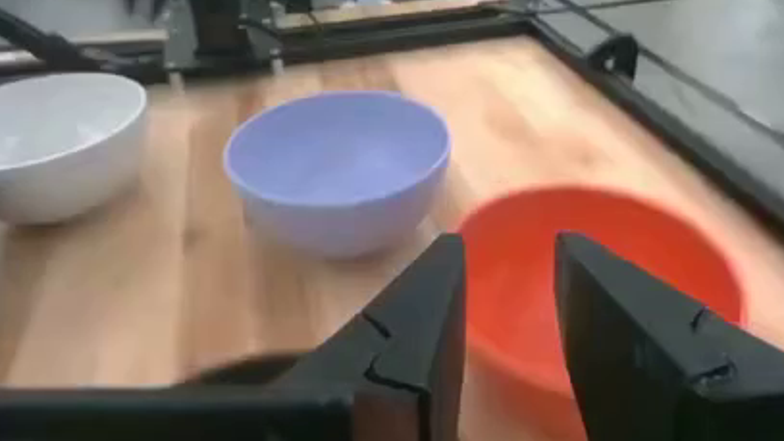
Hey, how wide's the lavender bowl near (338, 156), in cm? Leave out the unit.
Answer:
13.8
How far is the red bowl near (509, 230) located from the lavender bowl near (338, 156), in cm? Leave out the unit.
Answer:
17.2
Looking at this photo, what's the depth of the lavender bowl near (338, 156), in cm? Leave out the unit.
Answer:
48.2
